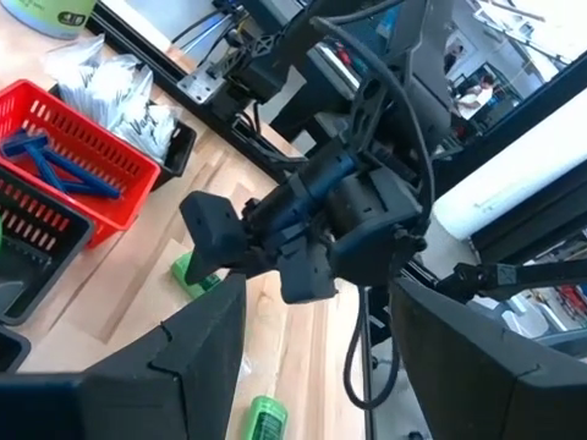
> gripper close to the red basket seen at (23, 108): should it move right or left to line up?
left
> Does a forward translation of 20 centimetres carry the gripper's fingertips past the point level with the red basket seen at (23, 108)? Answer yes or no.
no
